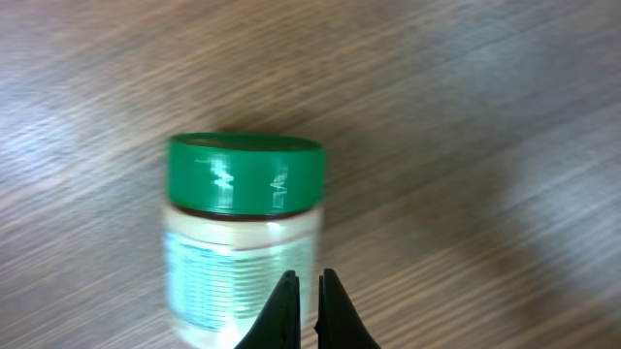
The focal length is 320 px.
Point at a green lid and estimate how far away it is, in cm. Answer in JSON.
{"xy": [240, 174], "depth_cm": 11.9}
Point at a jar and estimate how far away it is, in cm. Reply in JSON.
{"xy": [243, 211], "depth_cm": 12.1}
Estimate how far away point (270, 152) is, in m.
0.122
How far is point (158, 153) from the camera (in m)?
0.164
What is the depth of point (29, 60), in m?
0.147
